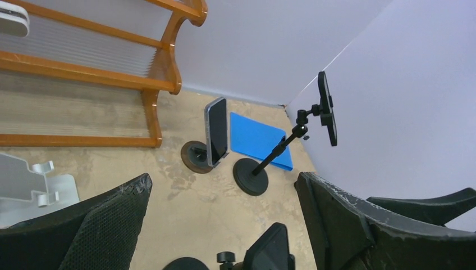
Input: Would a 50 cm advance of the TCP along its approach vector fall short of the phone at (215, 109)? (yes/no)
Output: no
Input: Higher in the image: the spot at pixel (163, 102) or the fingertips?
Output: the spot at pixel (163, 102)
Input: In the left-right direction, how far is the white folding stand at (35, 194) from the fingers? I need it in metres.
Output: left by 0.275 m
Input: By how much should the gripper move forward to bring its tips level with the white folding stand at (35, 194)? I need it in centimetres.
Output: 8.2 cm
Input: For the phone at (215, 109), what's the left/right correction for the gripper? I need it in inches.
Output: left by 1.8 in
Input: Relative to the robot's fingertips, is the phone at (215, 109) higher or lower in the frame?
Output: higher
